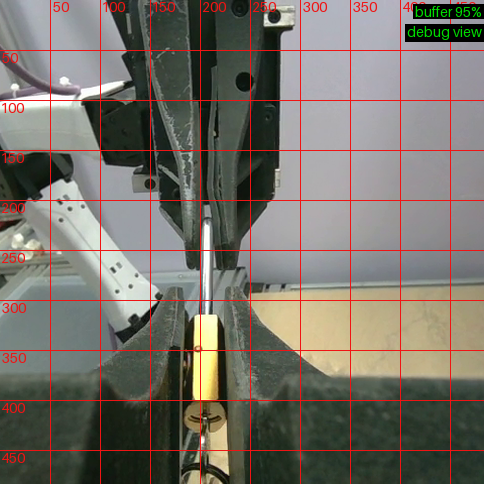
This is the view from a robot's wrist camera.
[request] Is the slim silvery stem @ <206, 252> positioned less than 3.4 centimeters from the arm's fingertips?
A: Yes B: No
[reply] A: Yes
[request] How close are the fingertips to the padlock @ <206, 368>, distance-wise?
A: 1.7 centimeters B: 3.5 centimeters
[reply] B: 3.5 centimeters
